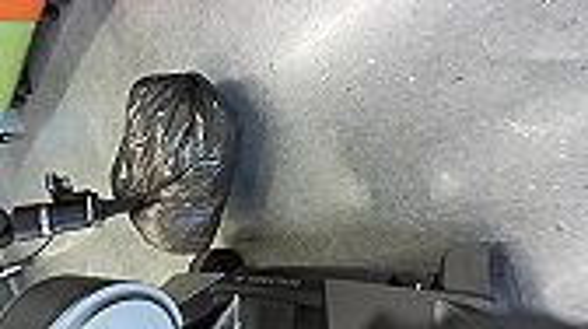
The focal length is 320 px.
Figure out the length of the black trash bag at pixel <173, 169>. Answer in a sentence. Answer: Measured end to end, the black trash bag at pixel <173, 169> is approximately 33 centimetres.
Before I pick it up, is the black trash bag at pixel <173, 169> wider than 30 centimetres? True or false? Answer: False
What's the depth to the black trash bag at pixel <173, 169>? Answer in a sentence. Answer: The distance from the camera to the black trash bag at pixel <173, 169> is 57 centimetres.
